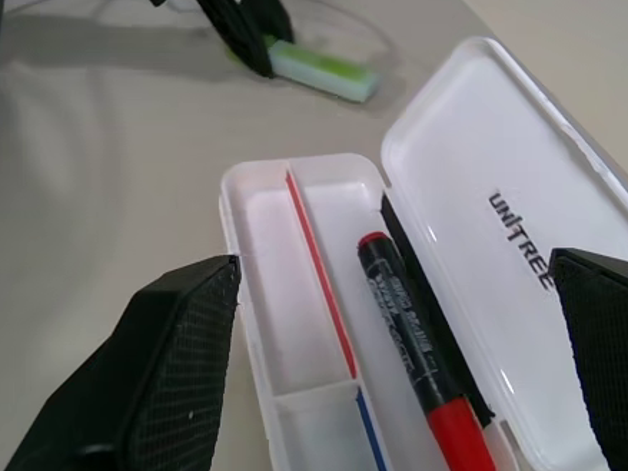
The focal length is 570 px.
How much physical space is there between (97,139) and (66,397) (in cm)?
31.0

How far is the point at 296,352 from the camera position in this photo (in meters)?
0.267

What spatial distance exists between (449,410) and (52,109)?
0.971 ft

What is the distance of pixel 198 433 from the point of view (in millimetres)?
77

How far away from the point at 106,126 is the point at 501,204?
0.788 feet

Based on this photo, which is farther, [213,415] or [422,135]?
[422,135]

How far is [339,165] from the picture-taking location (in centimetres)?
34.9

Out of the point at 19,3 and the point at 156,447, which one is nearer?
the point at 156,447

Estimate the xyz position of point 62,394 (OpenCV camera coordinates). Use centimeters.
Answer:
(-2.8, 1.8, 6.4)

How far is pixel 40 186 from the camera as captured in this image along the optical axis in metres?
0.319

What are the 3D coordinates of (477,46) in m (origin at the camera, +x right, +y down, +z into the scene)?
(0.083, -0.096, 0.282)

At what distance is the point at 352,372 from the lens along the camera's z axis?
0.835ft

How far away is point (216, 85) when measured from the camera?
1.299 feet

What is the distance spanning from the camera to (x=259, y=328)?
0.277m

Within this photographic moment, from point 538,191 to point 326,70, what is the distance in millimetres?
193

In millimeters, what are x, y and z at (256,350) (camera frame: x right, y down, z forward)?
(-26, 53, 263)

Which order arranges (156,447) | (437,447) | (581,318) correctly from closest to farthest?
(156,447), (581,318), (437,447)

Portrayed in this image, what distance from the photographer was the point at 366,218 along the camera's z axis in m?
0.330

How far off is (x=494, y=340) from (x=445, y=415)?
5.2 cm

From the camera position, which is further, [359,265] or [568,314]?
[359,265]

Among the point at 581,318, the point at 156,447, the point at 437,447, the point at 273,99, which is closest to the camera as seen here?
the point at 156,447

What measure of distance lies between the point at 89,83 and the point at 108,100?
23 mm

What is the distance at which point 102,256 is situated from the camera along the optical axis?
292mm
